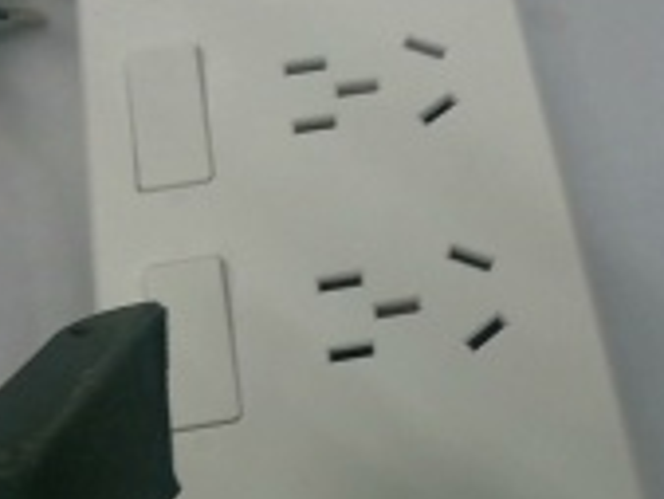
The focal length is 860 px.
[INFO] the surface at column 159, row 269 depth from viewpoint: 0.152m
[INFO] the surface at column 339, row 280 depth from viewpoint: 0.151m
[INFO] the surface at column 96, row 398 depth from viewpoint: 0.081m
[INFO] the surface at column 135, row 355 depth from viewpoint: 0.089m
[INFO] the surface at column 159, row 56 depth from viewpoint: 0.169m
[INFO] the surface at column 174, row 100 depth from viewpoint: 0.166m
